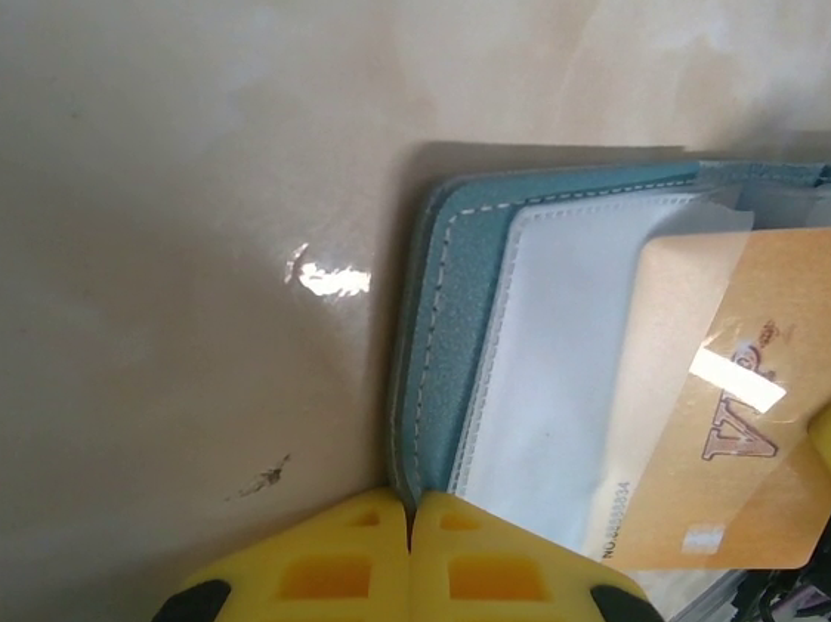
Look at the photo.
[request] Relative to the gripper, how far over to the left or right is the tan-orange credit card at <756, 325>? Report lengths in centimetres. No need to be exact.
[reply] 6 cm right
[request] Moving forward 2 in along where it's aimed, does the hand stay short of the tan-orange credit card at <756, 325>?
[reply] no
